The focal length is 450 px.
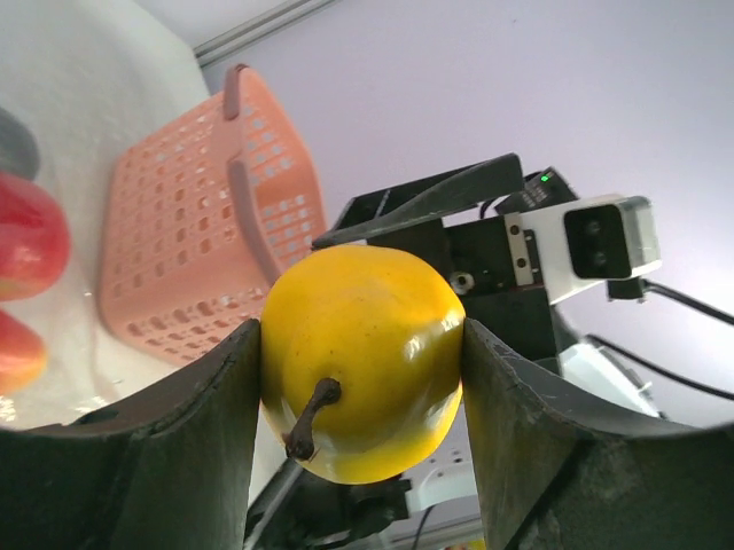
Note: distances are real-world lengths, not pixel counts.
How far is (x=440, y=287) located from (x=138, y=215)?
349mm

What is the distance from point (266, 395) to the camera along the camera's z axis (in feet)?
0.441

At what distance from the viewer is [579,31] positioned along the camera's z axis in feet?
2.537

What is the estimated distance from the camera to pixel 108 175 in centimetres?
45.8

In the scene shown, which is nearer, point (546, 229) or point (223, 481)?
point (223, 481)

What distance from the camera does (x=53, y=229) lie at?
0.887ft

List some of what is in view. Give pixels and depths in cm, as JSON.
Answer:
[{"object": "fruit", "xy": [361, 362], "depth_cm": 12.2}]

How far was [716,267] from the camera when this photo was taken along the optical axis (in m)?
0.757

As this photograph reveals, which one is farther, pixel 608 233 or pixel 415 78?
pixel 415 78

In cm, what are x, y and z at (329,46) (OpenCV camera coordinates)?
(-7.7, -43.6, 84.2)

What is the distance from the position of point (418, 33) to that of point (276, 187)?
1.491ft

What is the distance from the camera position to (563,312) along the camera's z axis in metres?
0.788

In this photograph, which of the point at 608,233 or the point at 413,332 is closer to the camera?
the point at 413,332

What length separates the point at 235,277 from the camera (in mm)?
337

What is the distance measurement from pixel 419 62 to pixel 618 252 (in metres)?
0.699

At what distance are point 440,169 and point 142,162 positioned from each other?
530 mm

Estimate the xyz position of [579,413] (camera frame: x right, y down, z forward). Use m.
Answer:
(0.035, 0.023, 0.074)

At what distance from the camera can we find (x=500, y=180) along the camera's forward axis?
24.2 centimetres
